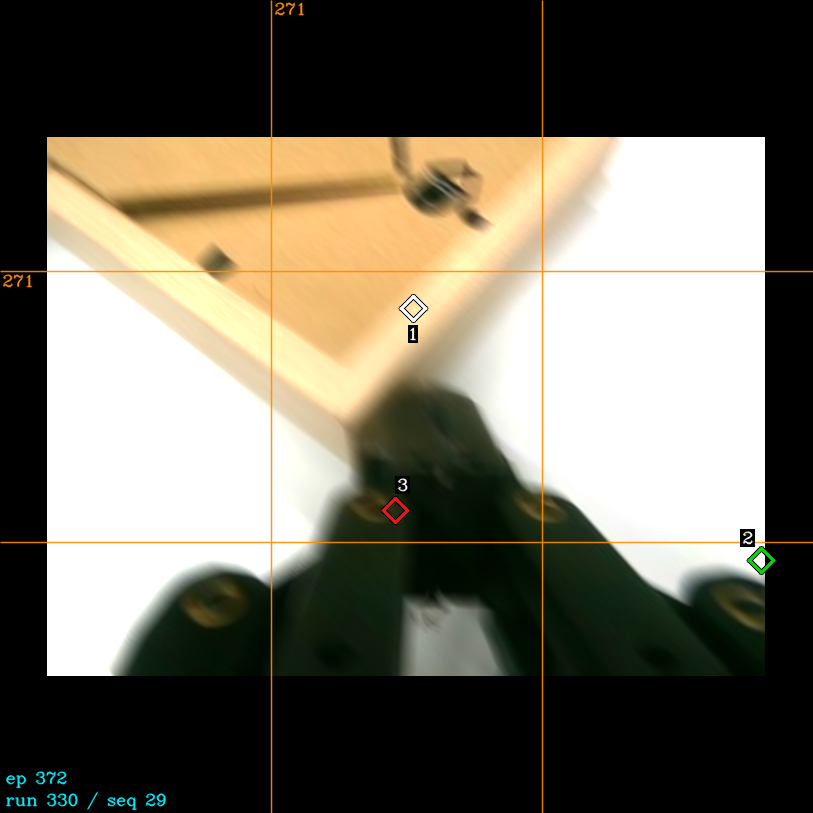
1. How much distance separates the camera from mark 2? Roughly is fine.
I'd say 109mm.
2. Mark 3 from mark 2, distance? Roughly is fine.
92mm or so.
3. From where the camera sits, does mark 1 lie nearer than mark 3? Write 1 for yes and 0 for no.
0
